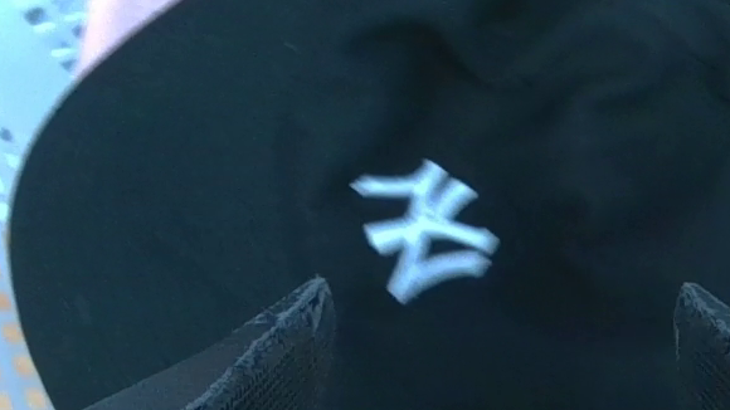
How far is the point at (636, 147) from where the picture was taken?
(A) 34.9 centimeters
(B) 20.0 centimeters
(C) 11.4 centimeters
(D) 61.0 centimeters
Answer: B
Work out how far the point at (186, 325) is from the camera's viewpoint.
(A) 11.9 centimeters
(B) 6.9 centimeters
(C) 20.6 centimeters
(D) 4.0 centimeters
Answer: C
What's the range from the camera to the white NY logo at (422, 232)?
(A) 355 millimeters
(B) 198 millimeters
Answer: B
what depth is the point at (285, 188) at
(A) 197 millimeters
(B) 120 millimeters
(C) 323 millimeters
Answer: A
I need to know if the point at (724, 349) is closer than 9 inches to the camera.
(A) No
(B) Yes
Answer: B
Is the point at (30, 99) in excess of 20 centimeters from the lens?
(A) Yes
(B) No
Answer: A
